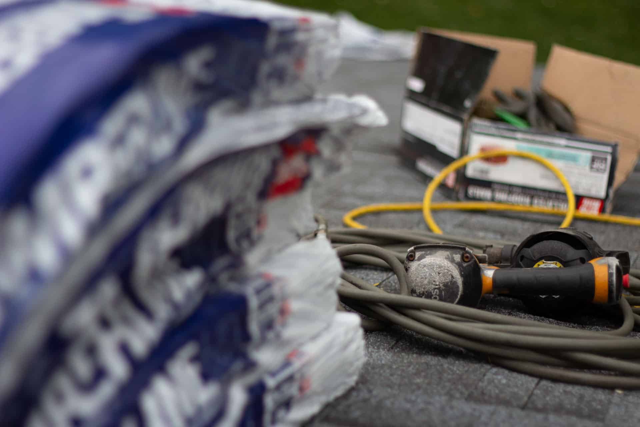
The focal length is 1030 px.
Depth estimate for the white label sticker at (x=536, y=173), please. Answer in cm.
The picture puts the white label sticker at (x=536, y=173) at a depth of 162.2 centimetres.
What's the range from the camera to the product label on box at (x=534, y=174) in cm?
The product label on box at (x=534, y=174) has a depth from the camera of 162.4 centimetres.
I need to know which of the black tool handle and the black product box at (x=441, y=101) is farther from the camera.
Of the black tool handle and the black product box at (x=441, y=101), the more remote from the camera is the black product box.
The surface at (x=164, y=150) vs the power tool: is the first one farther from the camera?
nope
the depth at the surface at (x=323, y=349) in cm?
The estimated depth of the surface at (x=323, y=349) from the camera is 104.0 centimetres.
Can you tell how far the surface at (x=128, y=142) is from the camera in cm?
Relative to the camera, the surface at (x=128, y=142) sits at a depth of 85.9 centimetres.
